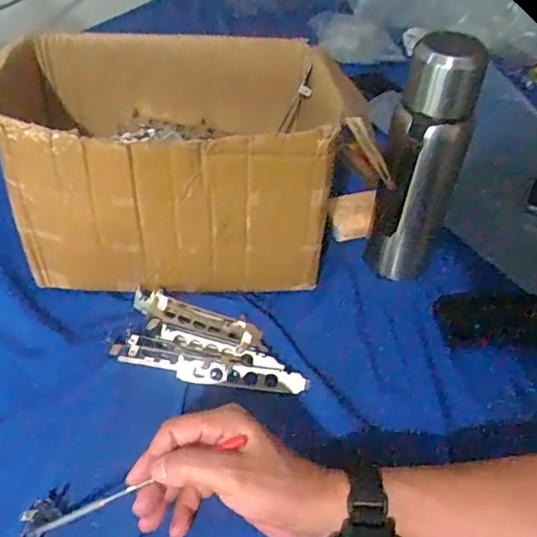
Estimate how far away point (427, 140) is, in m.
0.498
